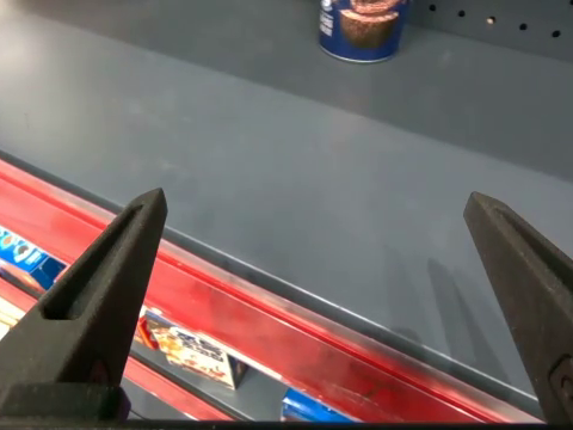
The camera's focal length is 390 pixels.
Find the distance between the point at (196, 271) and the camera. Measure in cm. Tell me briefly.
It's roughly 17.0 centimeters from the lens.

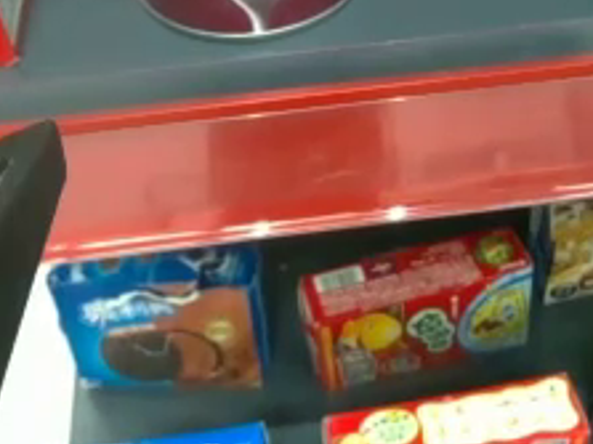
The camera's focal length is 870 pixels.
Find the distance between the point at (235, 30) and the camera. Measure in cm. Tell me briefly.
It's roughly 21.0 centimeters from the lens.

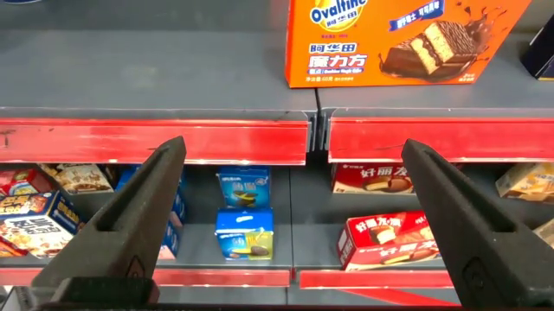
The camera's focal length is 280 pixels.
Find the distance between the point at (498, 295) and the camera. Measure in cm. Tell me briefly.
It's roughly 7.1 centimeters from the lens.

